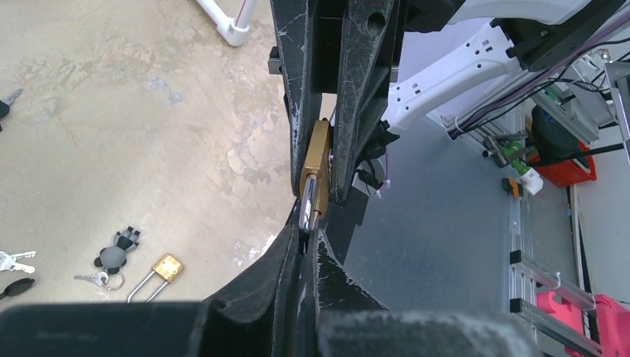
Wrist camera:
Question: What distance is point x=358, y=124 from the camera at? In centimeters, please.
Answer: Looks like 16.9cm.

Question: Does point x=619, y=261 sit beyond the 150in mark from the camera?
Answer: No

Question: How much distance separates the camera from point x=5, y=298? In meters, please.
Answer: Depth: 0.376m.

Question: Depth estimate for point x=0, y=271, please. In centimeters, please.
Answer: Point x=0, y=271 sits about 38.4cm away.

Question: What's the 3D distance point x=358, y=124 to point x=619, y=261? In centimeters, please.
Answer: Roughly 292.6cm.

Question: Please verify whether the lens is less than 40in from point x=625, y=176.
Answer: No

